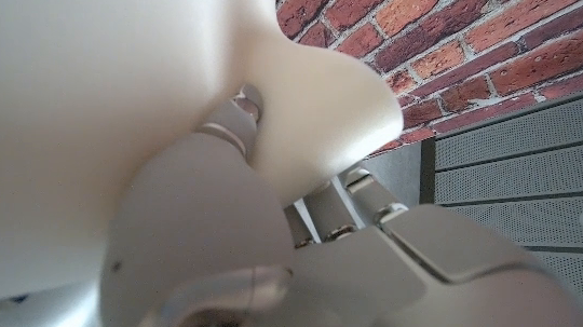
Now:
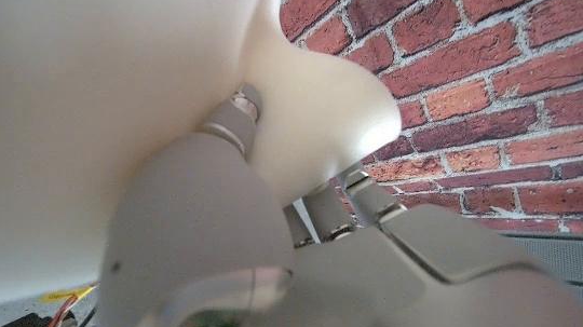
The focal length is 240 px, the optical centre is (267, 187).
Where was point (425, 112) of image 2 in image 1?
[379, 31]
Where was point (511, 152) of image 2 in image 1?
[472, 41]
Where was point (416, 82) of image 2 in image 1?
[361, 5]
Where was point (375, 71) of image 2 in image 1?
[319, 7]
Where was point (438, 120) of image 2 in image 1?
[394, 34]
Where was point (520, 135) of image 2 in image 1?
[476, 21]
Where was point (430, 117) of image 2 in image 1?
[385, 34]
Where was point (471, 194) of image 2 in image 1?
[447, 95]
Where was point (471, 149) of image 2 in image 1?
[433, 51]
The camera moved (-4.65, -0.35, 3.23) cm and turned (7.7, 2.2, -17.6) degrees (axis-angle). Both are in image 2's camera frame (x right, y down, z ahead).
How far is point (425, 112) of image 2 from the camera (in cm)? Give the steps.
In image 1: (379, 31)
Lens distortion: small, but non-square pixels can throw off triangulation
Estimated depth ≈ 47.5 cm
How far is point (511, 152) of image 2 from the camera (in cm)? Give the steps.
In image 1: (472, 41)
Lens distortion: small, but non-square pixels can throw off triangulation
Estimated depth ≈ 44.8 cm
